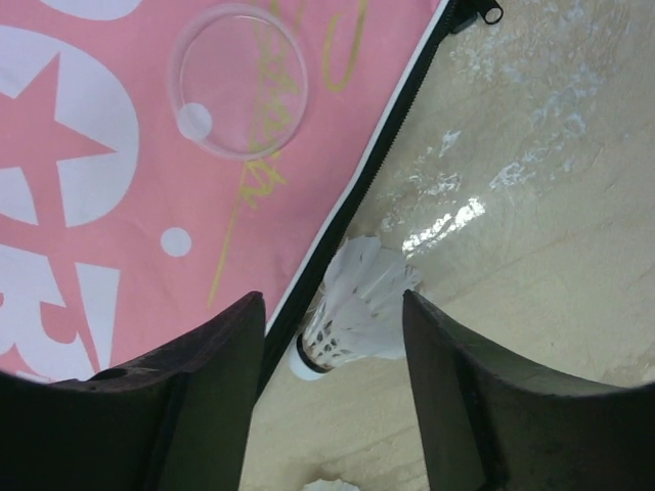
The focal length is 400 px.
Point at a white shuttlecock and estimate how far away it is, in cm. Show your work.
Location: (355, 322)
Edges: (340, 366), (395, 251)
Span in pixels = sqrt((395 - 340)^2 + (366 - 251)^2) = 127 px
Real span ≈ 6.8 cm
Depth = focal length * real span / span in pixels = 400 * 6.8 / 127 = 21.4 cm
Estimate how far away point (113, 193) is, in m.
0.200
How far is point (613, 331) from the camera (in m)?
0.231
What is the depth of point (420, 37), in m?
0.172
